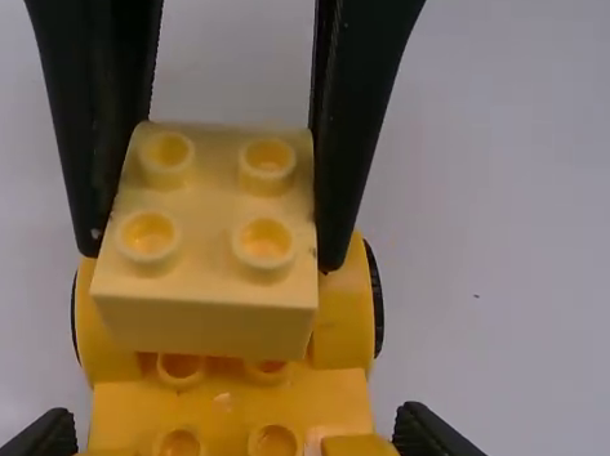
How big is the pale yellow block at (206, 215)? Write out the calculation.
Physical span: about 3.9 cm
Opposite edges: (201, 354), (210, 126)
Apparent span = sqrt((210 - 201)^2 + (354 - 126)^2) = 228 px
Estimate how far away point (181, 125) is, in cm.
8.6
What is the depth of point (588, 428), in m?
0.109
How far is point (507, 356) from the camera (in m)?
0.118
